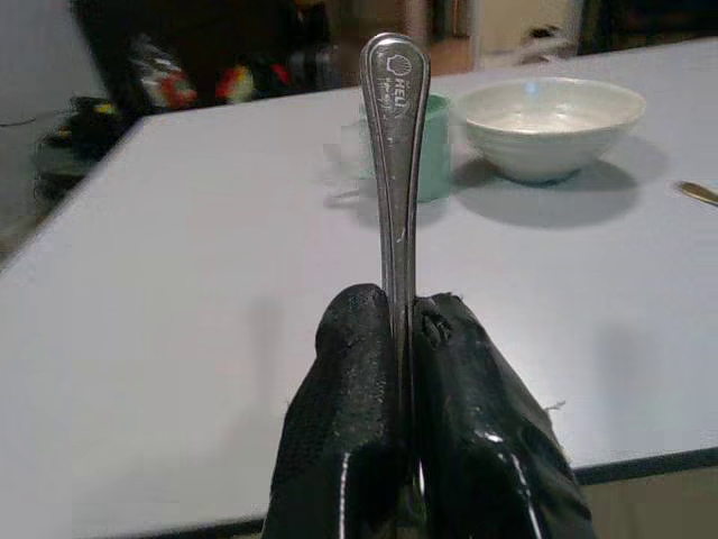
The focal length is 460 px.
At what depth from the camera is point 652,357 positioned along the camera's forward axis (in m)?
0.25

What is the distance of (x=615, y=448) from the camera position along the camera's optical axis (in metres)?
0.21

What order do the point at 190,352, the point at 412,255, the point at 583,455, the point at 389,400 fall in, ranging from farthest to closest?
the point at 190,352, the point at 583,455, the point at 412,255, the point at 389,400

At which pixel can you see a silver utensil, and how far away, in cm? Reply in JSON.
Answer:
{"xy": [393, 167], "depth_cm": 10.3}

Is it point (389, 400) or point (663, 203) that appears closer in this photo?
point (389, 400)

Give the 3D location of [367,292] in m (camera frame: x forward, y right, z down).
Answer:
(0.089, 0.001, 0.004)

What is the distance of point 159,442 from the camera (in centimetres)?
23.7

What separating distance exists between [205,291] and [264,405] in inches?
4.94

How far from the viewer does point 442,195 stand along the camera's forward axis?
41.4cm

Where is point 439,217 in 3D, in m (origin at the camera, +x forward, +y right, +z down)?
(0.389, 0.064, -0.046)

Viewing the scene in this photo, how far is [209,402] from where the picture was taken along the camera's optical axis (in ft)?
0.84

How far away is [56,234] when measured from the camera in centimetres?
44.4

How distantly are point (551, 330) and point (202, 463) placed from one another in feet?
0.67

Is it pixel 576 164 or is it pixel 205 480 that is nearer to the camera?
pixel 205 480

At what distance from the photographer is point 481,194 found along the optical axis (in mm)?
412

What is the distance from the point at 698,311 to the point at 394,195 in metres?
0.26

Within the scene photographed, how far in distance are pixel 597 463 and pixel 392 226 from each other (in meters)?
0.17

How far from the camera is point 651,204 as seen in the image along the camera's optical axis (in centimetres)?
36.9
